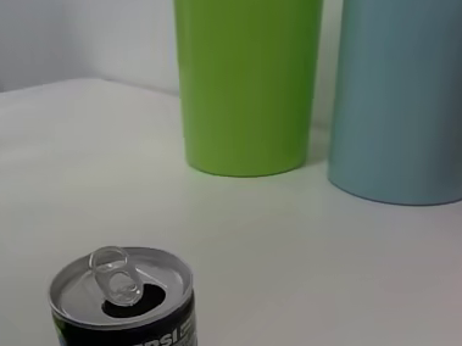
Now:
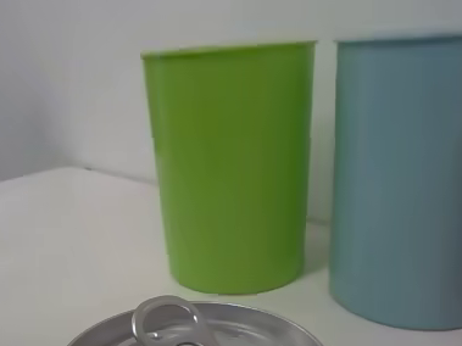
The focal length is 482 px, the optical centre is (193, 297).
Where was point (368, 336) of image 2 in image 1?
[357, 208]
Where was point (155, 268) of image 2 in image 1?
[171, 157]
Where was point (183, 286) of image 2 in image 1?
[195, 170]
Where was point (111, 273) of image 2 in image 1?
[131, 159]
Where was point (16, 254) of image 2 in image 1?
[43, 144]
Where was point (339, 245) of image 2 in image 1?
[338, 129]
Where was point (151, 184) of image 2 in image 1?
[169, 94]
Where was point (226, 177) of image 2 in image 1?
[240, 61]
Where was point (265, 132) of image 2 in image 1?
[277, 18]
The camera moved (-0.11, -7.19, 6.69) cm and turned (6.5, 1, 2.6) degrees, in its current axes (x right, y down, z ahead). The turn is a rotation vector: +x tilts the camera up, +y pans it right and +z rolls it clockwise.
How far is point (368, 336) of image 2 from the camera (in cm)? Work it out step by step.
In image 1: (357, 208)
Lens distortion: small
Corrected for the turn = (357, 208) rotated by (-6.5, -1, -2.6) degrees = (342, 257)
Shift in y = 257 - 336 = -79 px
Pixels from centre = 257 - 297 = -40 px
Depth = (focal length × move down - pixels from centre × move ahead) / shift = (482 × (-7.19) - (-40) × 6.69) / (-79) = (-3465.58 - (-267.6)) / (-79) = -3197.98 / (-79) = 40.5 cm
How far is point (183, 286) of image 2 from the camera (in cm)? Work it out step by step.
In image 1: (195, 170)
Lens distortion: small
Corrected for the turn = (195, 170) rotated by (-6.5, -1, -2.6) degrees = (182, 227)
Shift in y = 227 - 286 = -59 px
Pixels from centre = 227 - 297 = -70 px
Depth = (focal length × move down - pixels from centre × move ahead) / shift = (482 × (-7.19) - (-70) × 6.69) / (-59) = (-3465.58 - (-468.3)) / (-59) = -2997.28 / (-59) = 50.8 cm
